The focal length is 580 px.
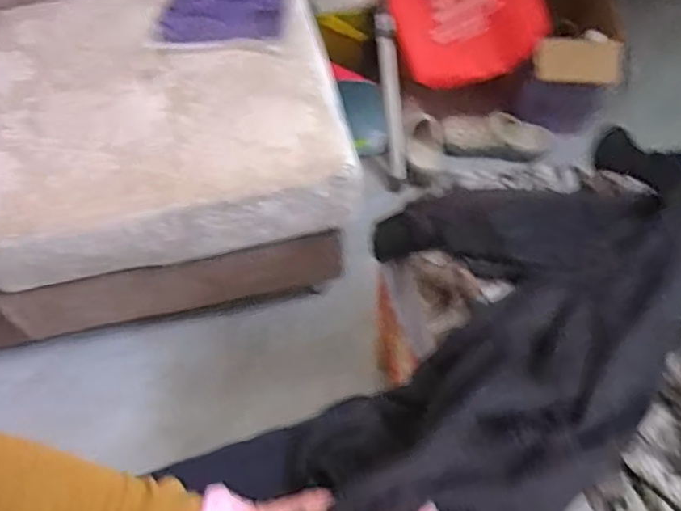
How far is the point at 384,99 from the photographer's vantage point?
1.45 metres

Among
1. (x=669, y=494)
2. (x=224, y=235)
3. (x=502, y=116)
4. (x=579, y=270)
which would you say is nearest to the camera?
(x=669, y=494)

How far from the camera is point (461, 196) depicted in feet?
2.55

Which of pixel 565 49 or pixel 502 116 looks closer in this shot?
pixel 565 49

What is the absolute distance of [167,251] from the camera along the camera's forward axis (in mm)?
1010

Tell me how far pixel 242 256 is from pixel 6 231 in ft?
1.28

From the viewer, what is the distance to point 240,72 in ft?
3.64

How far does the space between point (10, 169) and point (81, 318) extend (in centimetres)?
31.4

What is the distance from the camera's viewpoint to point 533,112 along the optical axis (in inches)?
56.52

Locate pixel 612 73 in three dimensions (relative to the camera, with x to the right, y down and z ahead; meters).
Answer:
(0.576, -0.385, 1.279)

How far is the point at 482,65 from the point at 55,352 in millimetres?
1164

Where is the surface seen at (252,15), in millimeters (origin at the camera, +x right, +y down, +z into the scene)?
(-177, -476, 1164)

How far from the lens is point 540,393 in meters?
0.51

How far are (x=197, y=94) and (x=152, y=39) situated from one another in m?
0.15

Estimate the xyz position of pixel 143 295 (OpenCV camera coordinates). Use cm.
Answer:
(-38.2, 7.7, 110.8)

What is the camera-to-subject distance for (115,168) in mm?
971

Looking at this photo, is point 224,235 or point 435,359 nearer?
point 435,359

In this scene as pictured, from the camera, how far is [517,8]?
134.6cm

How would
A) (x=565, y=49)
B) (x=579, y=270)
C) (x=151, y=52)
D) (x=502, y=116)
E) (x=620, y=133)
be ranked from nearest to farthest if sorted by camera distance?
(x=579, y=270) < (x=620, y=133) < (x=151, y=52) < (x=565, y=49) < (x=502, y=116)

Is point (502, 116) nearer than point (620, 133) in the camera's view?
No

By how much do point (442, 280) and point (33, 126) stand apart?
0.81 m

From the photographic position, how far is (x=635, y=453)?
592 mm

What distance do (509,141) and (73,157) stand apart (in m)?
1.04
